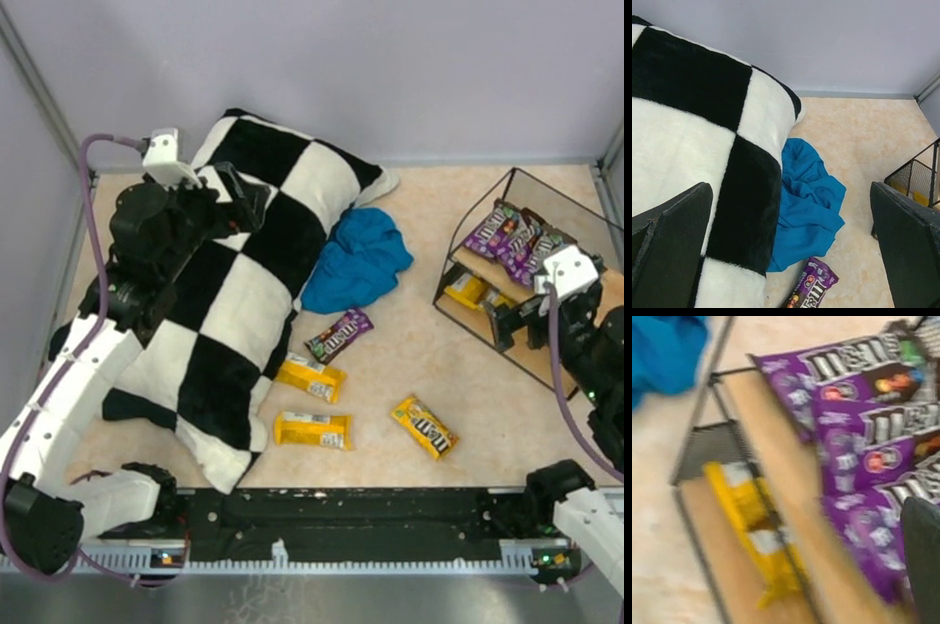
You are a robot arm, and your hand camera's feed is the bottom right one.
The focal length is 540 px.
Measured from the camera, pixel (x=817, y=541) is 29.3 cm away.
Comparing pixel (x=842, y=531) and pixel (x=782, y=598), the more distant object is pixel (x=782, y=598).
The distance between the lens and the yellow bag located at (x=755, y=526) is 43.1 cm.
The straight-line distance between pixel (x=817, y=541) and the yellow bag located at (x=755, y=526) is 14.4 cm.
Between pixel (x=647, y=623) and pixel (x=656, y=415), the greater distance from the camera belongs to pixel (x=656, y=415).
